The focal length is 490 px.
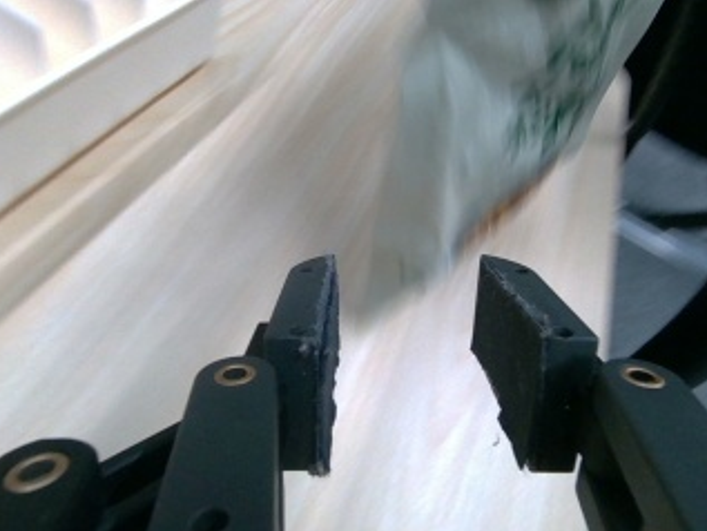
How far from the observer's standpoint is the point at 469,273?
0.234 m

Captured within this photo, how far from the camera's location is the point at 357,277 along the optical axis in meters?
0.215

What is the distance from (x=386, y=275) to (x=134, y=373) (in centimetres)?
10.9

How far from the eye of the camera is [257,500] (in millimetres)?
48

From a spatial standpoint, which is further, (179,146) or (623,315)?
(623,315)

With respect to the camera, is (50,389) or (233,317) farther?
(233,317)

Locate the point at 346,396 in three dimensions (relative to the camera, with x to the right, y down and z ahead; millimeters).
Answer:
(-2, 50, 185)

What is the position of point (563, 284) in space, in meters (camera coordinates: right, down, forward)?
(0.109, 0.010, 0.248)

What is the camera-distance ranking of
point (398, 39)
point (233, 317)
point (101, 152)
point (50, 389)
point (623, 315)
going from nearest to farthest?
1. point (50, 389)
2. point (233, 317)
3. point (101, 152)
4. point (398, 39)
5. point (623, 315)

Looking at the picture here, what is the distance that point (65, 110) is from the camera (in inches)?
6.92

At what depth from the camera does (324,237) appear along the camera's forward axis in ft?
0.727

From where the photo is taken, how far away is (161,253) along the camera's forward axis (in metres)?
0.195

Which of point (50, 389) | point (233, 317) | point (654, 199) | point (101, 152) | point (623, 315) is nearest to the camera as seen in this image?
point (50, 389)

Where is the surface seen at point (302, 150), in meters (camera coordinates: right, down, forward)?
(-0.026, -0.058, 0.246)

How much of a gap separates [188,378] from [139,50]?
0.422ft

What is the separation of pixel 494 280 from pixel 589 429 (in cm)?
3.5

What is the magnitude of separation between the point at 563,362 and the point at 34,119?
176 millimetres

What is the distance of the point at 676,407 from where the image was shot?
0.210 ft

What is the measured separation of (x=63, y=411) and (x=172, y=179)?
10.4 cm

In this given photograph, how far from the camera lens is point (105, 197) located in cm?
20.1

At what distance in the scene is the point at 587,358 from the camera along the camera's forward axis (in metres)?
0.076
